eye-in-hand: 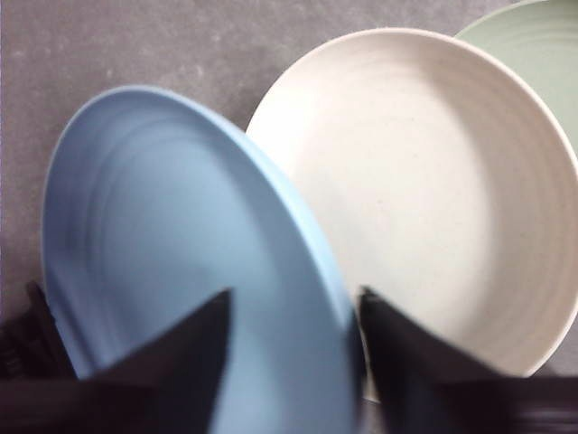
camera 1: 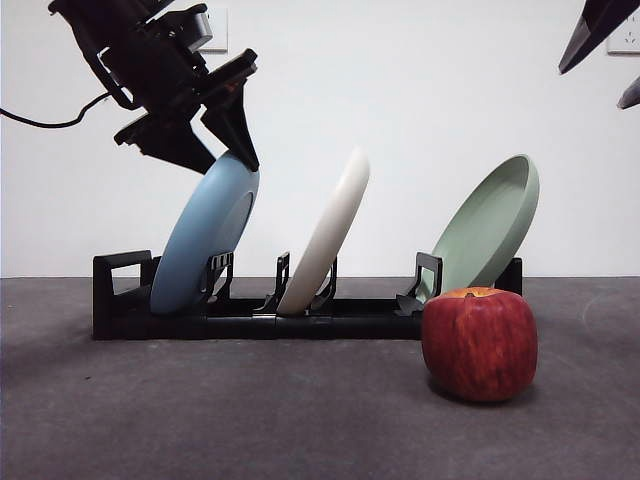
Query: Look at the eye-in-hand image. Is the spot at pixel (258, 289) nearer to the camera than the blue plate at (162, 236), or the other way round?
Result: The spot at pixel (258, 289).
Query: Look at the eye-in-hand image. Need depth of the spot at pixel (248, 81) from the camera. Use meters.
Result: Roughly 0.381 m.
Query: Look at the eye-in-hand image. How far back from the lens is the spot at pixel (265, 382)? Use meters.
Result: Roughly 0.155 m.
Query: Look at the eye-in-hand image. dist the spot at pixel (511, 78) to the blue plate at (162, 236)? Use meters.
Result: Roughly 0.165 m.
